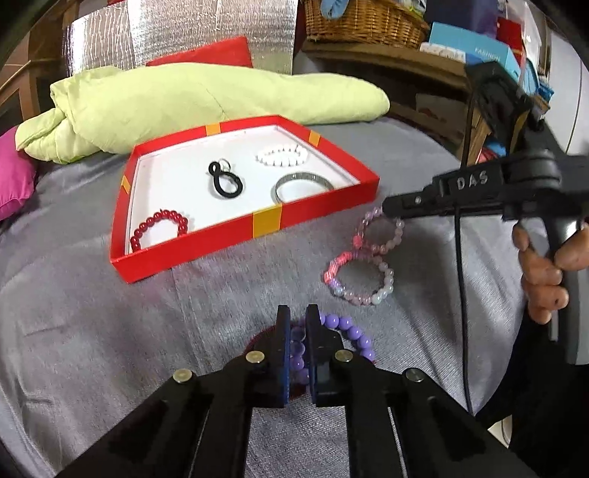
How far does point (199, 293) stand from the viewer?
6.16 inches

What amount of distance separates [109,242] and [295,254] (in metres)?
0.20

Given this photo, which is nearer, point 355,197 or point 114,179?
point 355,197

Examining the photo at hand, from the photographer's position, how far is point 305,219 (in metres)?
0.21

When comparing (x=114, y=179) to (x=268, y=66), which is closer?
(x=114, y=179)

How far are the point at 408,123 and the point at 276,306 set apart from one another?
94.4 centimetres

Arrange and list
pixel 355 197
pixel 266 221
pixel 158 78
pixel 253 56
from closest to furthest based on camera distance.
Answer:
pixel 266 221
pixel 355 197
pixel 158 78
pixel 253 56

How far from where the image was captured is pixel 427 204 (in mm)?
150

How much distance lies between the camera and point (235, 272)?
0.565 feet

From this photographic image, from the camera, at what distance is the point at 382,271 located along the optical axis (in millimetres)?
180

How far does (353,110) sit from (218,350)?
0.52 m

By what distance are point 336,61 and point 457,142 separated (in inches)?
28.19

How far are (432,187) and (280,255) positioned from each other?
126 millimetres

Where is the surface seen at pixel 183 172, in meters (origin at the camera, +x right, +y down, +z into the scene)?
(-0.146, -0.089, 0.273)

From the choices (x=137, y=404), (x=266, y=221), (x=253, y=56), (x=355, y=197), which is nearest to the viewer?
(x=137, y=404)

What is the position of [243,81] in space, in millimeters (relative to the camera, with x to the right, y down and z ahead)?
(-93, -295, 353)

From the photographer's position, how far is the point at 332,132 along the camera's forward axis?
42.5cm

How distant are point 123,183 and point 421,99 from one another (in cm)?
100.4

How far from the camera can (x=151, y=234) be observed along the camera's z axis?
0.19m

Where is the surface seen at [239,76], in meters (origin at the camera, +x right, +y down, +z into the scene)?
(-0.102, -0.310, 0.352)

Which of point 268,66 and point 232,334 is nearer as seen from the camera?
point 232,334

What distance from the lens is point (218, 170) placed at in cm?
24.5

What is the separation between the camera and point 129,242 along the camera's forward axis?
0.18 meters
